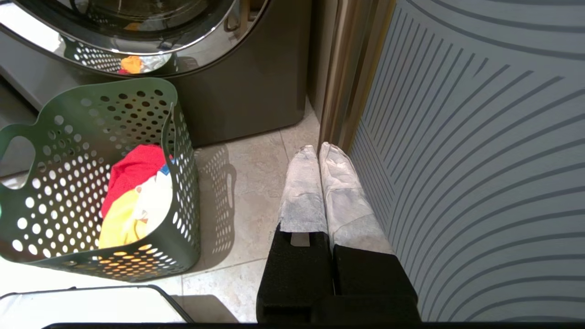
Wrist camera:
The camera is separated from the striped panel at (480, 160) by 21.6 centimeters.
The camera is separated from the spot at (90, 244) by 65.3 centimeters.
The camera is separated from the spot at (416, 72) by 27.1 centimeters.
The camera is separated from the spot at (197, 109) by 77.4 centimeters.
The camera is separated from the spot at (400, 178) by 34.2 centimeters.
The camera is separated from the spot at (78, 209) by 63.7 centimeters.
